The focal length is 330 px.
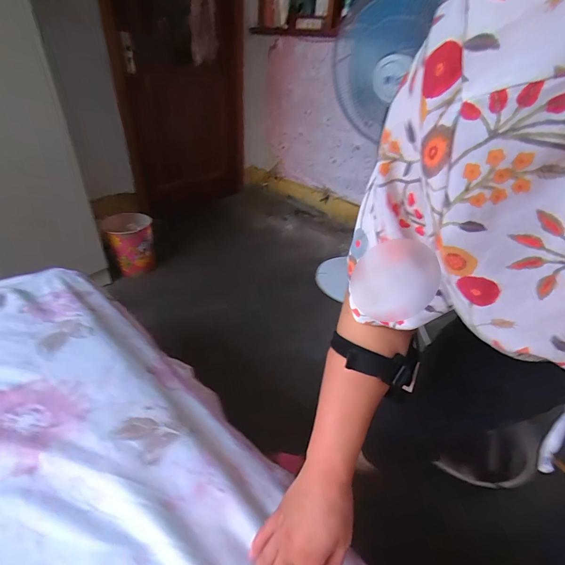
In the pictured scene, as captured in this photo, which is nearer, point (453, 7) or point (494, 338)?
point (453, 7)

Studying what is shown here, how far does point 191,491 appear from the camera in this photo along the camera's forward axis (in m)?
0.434

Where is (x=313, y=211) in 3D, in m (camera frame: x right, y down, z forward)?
(0.273, -0.618, 2.840)

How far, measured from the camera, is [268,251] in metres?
2.087

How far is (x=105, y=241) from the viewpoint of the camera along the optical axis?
155.9 cm

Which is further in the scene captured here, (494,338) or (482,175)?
(494,338)

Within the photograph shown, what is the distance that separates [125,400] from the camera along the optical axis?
1.739ft

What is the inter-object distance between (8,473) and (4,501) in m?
0.035

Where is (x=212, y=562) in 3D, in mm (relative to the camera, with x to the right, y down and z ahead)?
(-81, 321, 374)

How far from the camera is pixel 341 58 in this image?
6.706ft

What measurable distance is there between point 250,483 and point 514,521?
0.574 m

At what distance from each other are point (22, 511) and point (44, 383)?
19.8 centimetres

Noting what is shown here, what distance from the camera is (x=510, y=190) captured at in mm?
169

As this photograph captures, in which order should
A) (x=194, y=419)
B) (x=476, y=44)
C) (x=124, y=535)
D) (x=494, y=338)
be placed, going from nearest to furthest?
(x=476, y=44), (x=494, y=338), (x=124, y=535), (x=194, y=419)

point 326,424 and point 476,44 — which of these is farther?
point 326,424

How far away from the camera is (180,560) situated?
14.64 inches

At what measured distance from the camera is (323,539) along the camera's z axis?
0.330 metres

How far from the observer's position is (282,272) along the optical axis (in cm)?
196.5

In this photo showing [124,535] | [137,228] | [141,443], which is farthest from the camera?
[137,228]

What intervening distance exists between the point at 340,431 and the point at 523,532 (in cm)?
58.7

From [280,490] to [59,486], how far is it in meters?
0.292

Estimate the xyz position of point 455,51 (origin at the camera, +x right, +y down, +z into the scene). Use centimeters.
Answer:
(8.6, -11.6, 16.3)
